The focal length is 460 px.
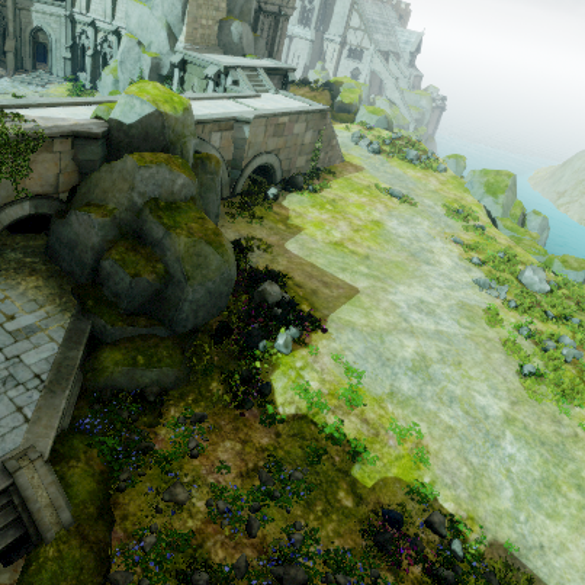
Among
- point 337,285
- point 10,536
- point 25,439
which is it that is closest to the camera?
point 10,536

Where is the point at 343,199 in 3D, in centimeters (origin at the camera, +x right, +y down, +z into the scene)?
(333, -624, 3028)

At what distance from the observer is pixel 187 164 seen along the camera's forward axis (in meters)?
17.6

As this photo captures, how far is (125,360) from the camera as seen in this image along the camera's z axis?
1506cm

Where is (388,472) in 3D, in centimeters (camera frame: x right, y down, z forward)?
(283, 526, 1484)

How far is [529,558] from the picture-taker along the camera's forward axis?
14.2 meters

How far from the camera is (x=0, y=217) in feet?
52.3

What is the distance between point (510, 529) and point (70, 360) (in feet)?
45.5

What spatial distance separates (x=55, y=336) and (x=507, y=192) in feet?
111

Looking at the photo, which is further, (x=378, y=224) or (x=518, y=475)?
(x=378, y=224)

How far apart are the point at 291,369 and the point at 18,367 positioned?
8.41 m

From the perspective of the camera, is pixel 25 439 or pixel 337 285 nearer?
pixel 25 439

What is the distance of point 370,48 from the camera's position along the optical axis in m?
66.5

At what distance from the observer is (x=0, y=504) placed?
10800 millimetres

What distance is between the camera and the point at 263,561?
12017 mm

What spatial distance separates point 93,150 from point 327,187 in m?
17.5

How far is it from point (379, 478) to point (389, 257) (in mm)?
12698

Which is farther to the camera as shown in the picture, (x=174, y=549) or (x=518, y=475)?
(x=518, y=475)

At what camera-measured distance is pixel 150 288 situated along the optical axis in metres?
15.7

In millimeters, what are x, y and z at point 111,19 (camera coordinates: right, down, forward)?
(-14333, -21604, 33683)

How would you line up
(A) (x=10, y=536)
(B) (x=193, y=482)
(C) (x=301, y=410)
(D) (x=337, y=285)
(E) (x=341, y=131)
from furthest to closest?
(E) (x=341, y=131), (D) (x=337, y=285), (C) (x=301, y=410), (B) (x=193, y=482), (A) (x=10, y=536)

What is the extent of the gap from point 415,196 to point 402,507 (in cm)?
2452

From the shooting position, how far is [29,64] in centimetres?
3812
